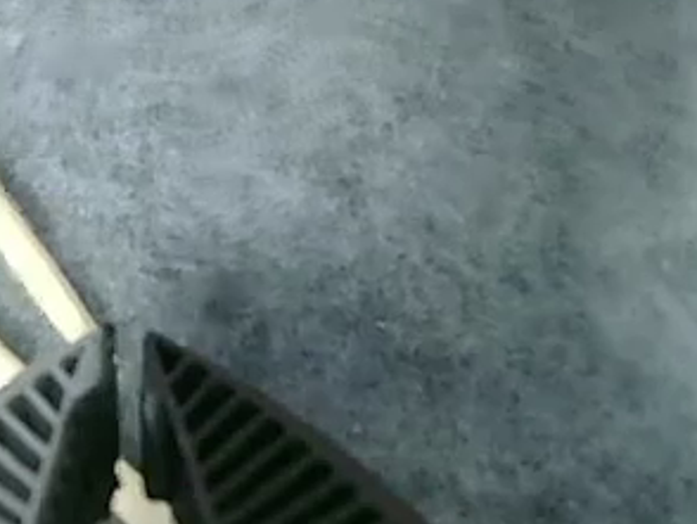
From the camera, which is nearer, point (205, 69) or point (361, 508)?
point (361, 508)

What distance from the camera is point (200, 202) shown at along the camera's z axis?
153mm

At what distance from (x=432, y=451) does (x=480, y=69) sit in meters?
0.055

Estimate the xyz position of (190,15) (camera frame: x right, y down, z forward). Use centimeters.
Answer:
(-2.4, -3.7, 15.8)

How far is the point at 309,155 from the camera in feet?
0.509

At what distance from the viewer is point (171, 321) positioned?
150mm

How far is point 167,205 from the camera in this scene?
153mm

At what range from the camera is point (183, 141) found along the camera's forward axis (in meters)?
0.155

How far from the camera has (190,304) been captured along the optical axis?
0.150 metres

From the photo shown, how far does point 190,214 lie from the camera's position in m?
0.153

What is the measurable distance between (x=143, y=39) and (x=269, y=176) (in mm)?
29

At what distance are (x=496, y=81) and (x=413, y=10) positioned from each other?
16 mm

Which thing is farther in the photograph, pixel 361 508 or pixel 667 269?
pixel 667 269

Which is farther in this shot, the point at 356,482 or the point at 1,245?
the point at 1,245

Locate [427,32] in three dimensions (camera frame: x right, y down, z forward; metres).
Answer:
(0.012, -0.034, 0.159)

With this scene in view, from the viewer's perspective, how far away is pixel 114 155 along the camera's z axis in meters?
0.154

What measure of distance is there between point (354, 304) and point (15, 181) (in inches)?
2.06

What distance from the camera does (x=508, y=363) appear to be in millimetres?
151

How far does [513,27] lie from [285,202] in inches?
1.67

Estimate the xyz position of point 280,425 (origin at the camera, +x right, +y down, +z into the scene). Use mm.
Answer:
(-7, 17, 113)
